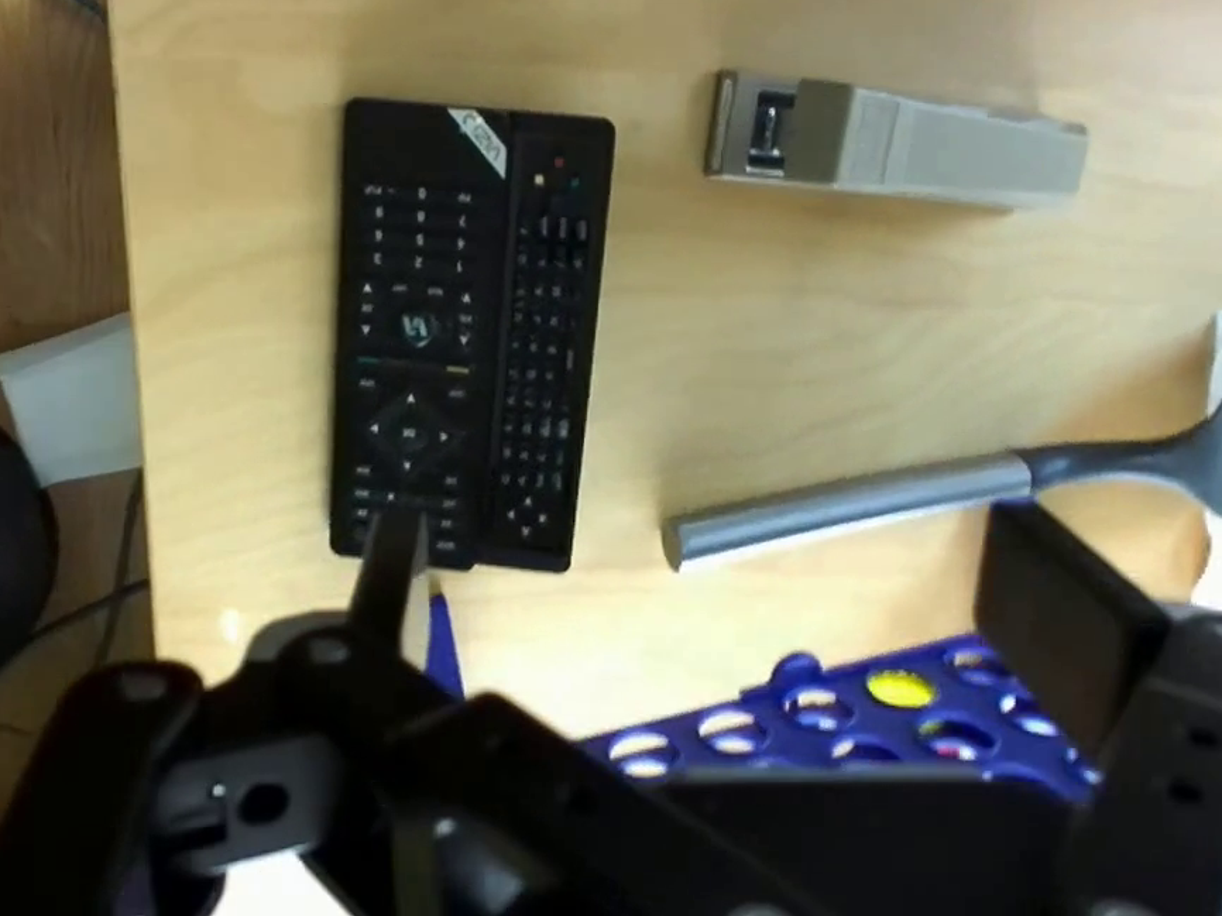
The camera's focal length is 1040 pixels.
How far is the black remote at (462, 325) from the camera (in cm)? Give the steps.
Real size: about 15.5 cm
Edges: (442, 566), (480, 110)
Size in the image = sqrt((480 - 442)^2 + (566 - 110)^2) = 458 px
Depth = focal length * real size / size in the image = 1040 * 15.5 / 458 = 35.2 cm
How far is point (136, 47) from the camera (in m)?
0.32
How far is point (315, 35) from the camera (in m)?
0.33
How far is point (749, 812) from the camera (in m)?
0.09
